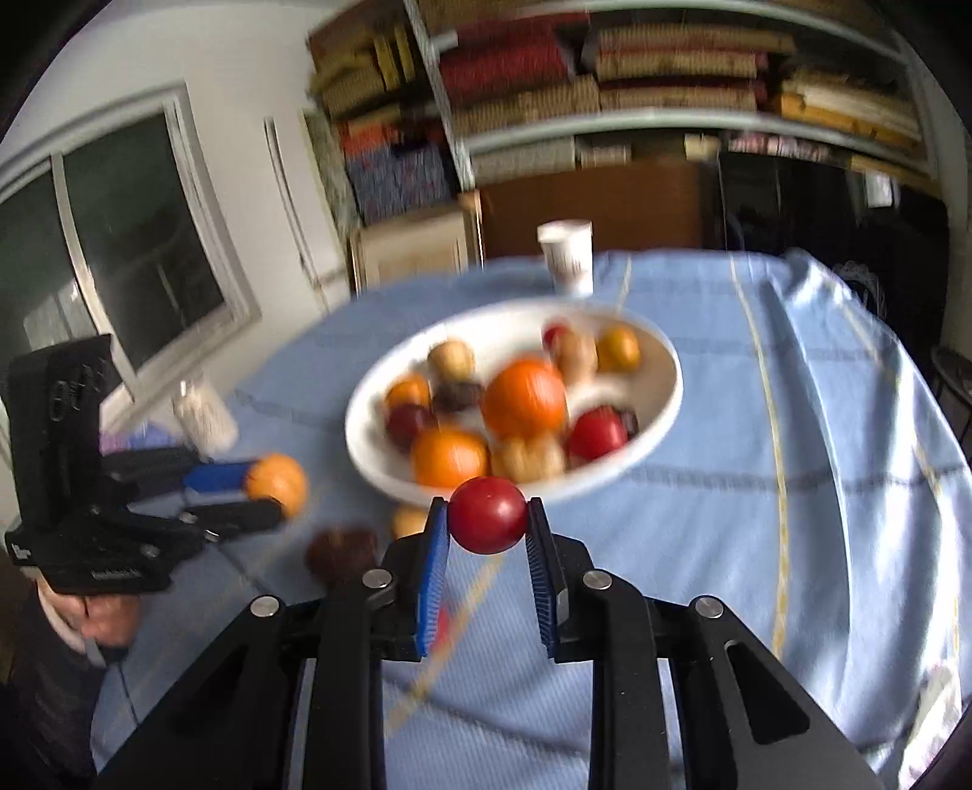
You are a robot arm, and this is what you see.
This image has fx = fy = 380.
- Does reaching the small red tomato seen at (487, 508) with the camera take a longer move than reaching the paper cup seen at (565, 239)?
- No
- If the paper cup seen at (565, 239) gets picked up only if it is not farther from the camera than the small red tomato seen at (487, 508), does the paper cup seen at (565, 239) get picked up?
- No
